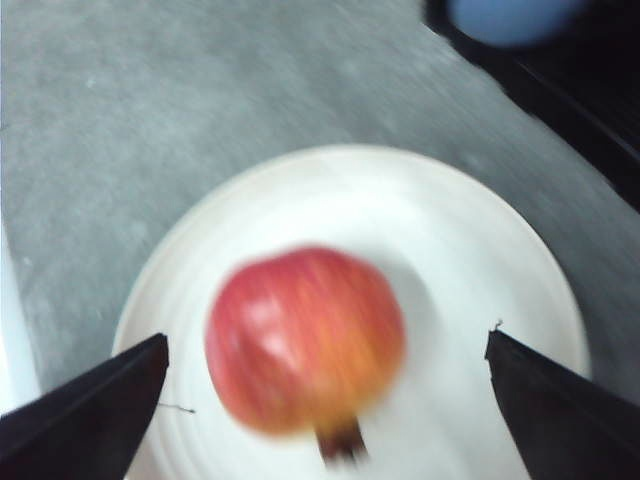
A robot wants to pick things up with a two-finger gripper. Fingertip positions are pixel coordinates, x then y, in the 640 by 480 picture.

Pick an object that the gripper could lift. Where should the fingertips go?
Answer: [[238, 435], [368, 254]]

